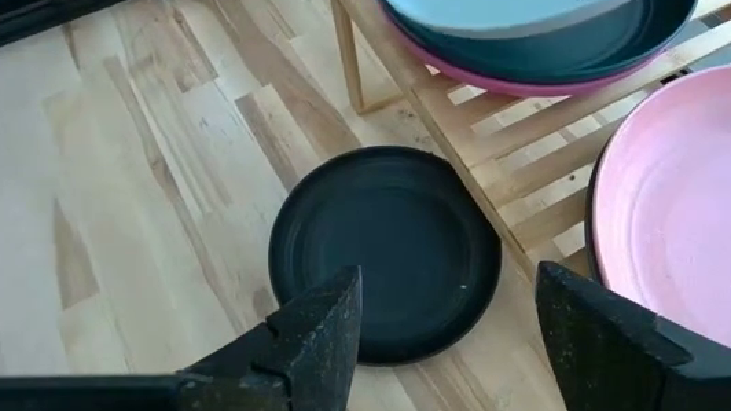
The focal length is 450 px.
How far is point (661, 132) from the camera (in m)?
0.229
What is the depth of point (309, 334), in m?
0.068
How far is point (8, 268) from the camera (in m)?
0.402
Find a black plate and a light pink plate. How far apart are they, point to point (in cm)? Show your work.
Black plate: pixel (379, 213), depth ≈ 41.7 cm
Light pink plate: pixel (716, 206), depth ≈ 22.3 cm
Gap across the image ≈ 18.2 cm
Depth gap = 41.7 - 22.3 = 19.4 cm
Distance = √(gap across the image² + depth gap²) = √(18.2² + 19.4²) = 26.6 cm
